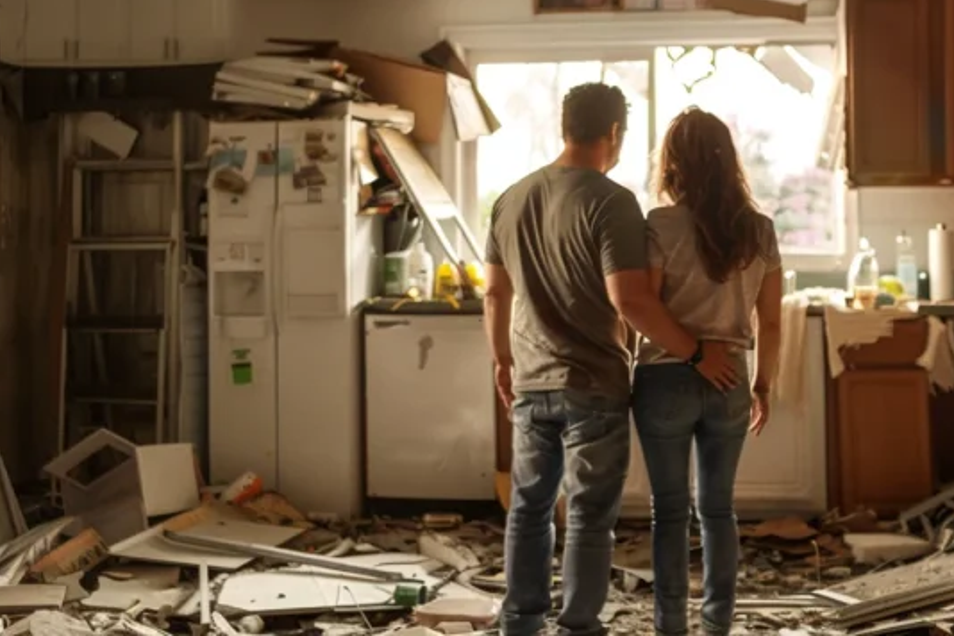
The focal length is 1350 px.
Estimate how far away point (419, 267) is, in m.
4.984
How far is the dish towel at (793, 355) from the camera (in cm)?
453.5
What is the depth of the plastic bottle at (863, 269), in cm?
490.2
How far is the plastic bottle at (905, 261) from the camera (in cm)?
498.4
